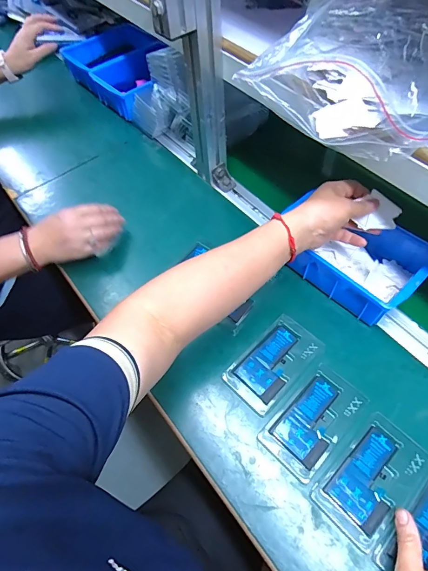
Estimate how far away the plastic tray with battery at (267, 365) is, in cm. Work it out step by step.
Opposite edges: (306, 330), (240, 398)
Physical size ~ 12.5 cm
Size in the image = sqrt((306 - 240)**2 + (398 - 330)**2) = 95 px
Focal length ~ 360 px
Distance from the camera = focal length * physical size / size in the image = 360 * 12.5 / 95 = 47.4 cm
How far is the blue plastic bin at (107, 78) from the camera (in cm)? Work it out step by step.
Opposite edges: (61, 48), (137, 91)
Physical size ~ 19.2 cm
Size in the image = sqrt((137 - 61)**2 + (91 - 48)**2) = 87 px
Distance from the camera = focal length * physical size / size in the image = 360 * 19.2 / 87 = 79.4 cm
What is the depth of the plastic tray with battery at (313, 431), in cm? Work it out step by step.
Opposite edges: (345, 380), (280, 462)
Physical size ~ 12.6 cm
Size in the image = sqrt((345 - 280)**2 + (462 - 380)**2) = 105 px
Distance from the camera = focal length * physical size / size in the image = 360 * 12.6 / 105 = 43.2 cm
